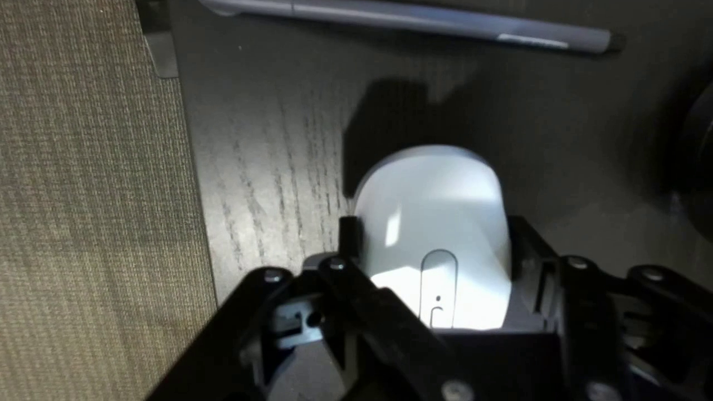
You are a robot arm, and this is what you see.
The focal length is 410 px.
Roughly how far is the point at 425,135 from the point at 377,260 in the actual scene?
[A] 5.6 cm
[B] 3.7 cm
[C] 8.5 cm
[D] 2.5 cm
[A] 5.6 cm
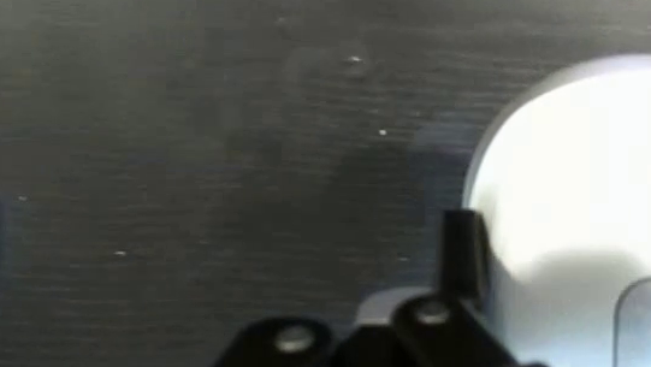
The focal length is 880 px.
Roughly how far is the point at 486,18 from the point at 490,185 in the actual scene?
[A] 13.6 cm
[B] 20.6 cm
[A] 13.6 cm
